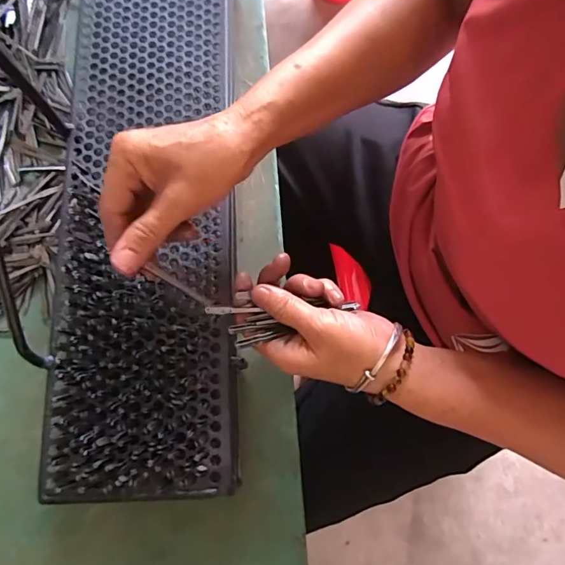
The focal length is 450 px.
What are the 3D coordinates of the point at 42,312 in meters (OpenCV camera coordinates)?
(-0.228, 0.027, 0.435)

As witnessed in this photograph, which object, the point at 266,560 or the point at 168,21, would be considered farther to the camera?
the point at 168,21

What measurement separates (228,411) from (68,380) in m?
0.123

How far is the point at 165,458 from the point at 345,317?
0.548 ft

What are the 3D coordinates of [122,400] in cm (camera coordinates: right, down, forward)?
(-11.9, 8.7, 34.2)

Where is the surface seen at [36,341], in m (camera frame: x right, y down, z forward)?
(-0.229, 0.053, 0.427)

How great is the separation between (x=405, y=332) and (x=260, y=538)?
0.718ft

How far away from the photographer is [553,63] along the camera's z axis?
0.713 feet

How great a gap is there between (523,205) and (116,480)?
321 mm

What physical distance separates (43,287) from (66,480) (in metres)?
0.187

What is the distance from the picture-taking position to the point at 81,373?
0.346m

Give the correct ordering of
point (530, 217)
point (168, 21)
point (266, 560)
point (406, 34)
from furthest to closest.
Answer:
1. point (168, 21)
2. point (266, 560)
3. point (406, 34)
4. point (530, 217)

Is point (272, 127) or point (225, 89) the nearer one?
point (272, 127)

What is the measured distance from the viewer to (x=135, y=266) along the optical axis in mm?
282

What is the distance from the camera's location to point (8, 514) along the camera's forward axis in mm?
399

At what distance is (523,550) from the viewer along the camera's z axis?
96.8cm

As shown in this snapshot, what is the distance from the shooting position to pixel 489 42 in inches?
9.49

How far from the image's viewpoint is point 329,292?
0.330m

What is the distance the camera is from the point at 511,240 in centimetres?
25.6

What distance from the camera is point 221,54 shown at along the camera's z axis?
41.2cm

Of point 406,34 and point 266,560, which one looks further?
point 266,560

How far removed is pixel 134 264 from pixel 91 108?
20.9 cm

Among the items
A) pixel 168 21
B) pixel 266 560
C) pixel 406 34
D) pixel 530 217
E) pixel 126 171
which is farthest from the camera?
pixel 168 21
